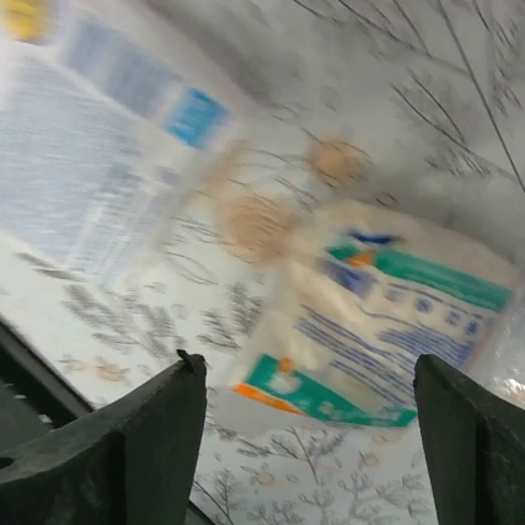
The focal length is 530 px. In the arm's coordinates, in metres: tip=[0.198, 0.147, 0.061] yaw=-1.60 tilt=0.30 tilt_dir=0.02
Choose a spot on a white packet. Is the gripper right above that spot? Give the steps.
White packet: at (392, 295)
Going straight down, the gripper lands at: (312, 281)
Offset right in the image ≈ 0.028 m
Offset up in the image ≈ -0.003 m
Image right, in the arm's axes = (cos(yaw), sin(yaw)) = (cos(-1.60), sin(-1.60)) = (-0.029, -1.000)
Image up, in the arm's axes = (-sin(yaw), cos(yaw)) = (1.000, -0.029)
Move = offset right * image right + offset up * image up = 0.028 * (-0.029, -1.000) + (-0.003) * (1.000, -0.029) = (-0.004, -0.028) m
Goal = tip + move = (0.198, 0.147) + (-0.004, -0.028) = (0.194, 0.119) m
Length of the move = sqrt((-0.004)^2 + (-0.028)^2) = 0.028 m
Lined up (within 0.02 m)? 0.028 >= 0.02, so no
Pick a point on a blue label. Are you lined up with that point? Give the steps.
Blue label: at (197, 117)
Going straight down, the gripper lands at: (312, 281)
Offset right in the image ≈ -0.034 m
Offset up in the image ≈ 0.057 m
Image right, in the arm's axes = (cos(yaw), sin(yaw)) = (cos(-1.60), sin(-1.60)) = (-0.029, -1.000)
Image up, in the arm's axes = (-sin(yaw), cos(yaw)) = (1.000, -0.029)
Move = offset right * image right + offset up * image up = -0.034 * (-0.029, -1.000) + 0.057 * (1.000, -0.029) = (0.058, 0.032) m
Goal = tip + move = (0.198, 0.147) + (0.058, 0.032) = (0.256, 0.179) m
Length of the move = sqrt(0.058^2 + 0.032^2) = 0.066 m
Lined up (within 0.02 m)? 0.066 >= 0.02, so no
